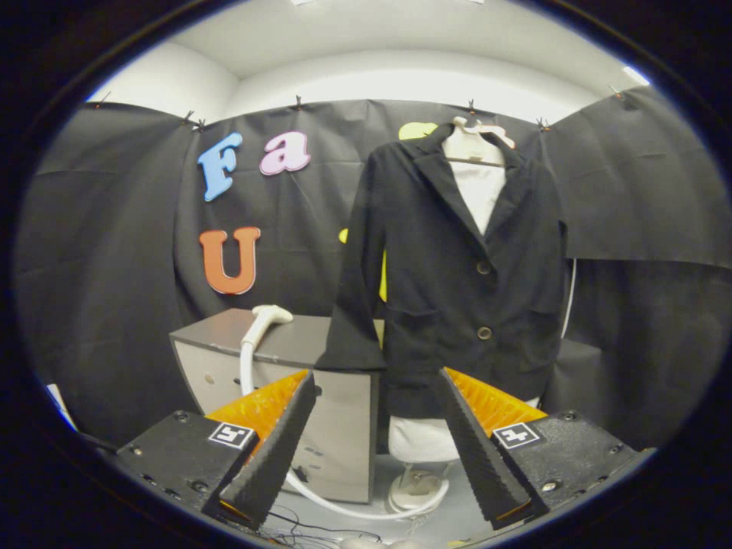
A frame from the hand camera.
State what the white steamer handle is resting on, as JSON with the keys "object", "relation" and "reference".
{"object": "white steamer handle", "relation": "on", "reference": "grey cabinet"}
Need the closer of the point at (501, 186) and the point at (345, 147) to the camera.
point at (501, 186)
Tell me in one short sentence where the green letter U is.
The letter U is orange-red, not green, and it is on the black backdrop below the blue F.
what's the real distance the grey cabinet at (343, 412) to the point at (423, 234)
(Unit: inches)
16.1
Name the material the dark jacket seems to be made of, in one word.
Fabric
